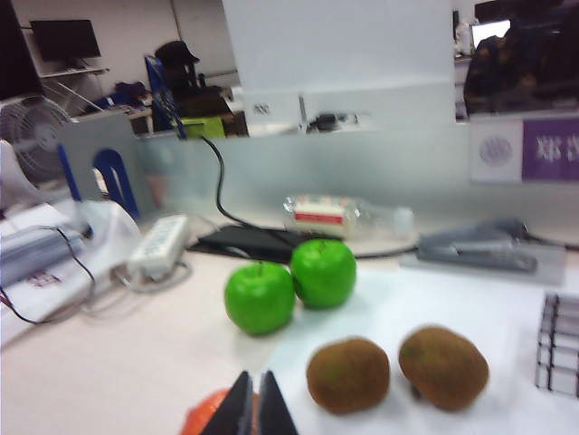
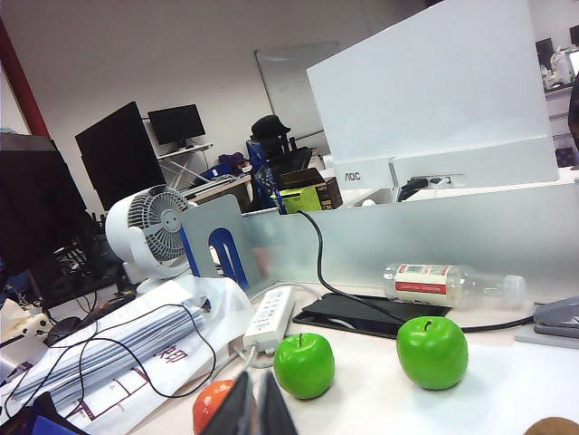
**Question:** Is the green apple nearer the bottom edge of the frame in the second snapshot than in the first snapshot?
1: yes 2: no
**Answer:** 1

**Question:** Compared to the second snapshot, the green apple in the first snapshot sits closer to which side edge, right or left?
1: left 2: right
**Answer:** 1

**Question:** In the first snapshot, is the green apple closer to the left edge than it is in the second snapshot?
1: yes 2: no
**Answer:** 1

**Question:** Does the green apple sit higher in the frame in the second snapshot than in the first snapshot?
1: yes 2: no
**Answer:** 2

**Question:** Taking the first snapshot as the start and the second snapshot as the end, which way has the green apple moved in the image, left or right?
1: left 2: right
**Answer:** 2

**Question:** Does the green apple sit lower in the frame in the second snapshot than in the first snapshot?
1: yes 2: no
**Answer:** 1

